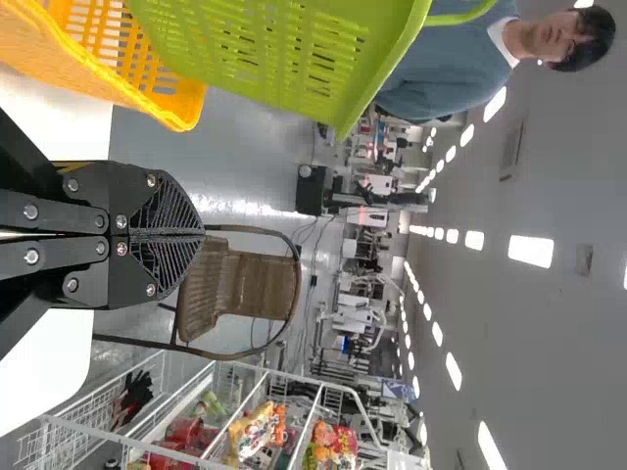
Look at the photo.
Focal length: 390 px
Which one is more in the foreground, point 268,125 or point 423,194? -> Point 268,125
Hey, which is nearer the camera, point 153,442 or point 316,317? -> Point 153,442
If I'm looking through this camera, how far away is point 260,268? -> 188 cm
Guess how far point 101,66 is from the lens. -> 30 cm
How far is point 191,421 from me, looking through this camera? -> 156 cm
